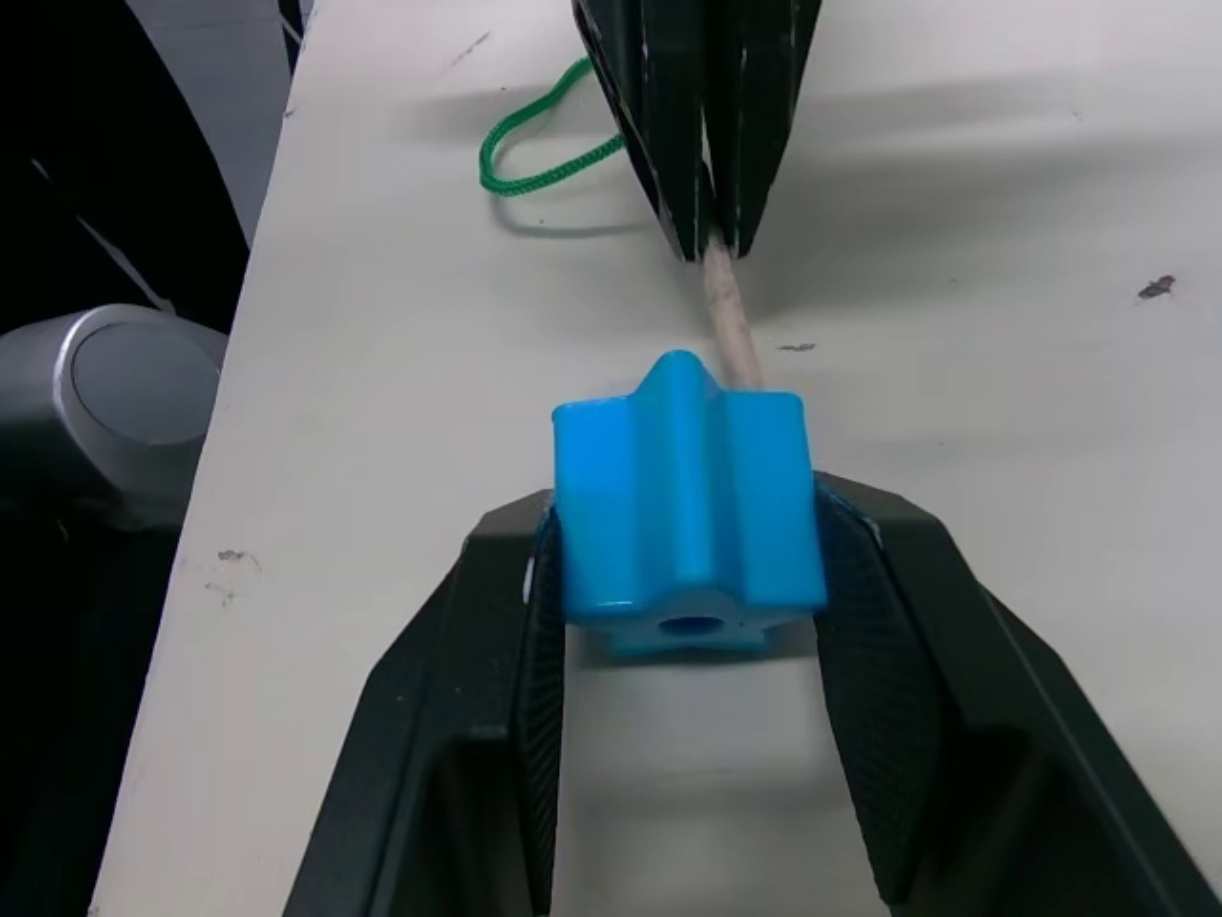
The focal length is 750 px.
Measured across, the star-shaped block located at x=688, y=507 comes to 30 mm.
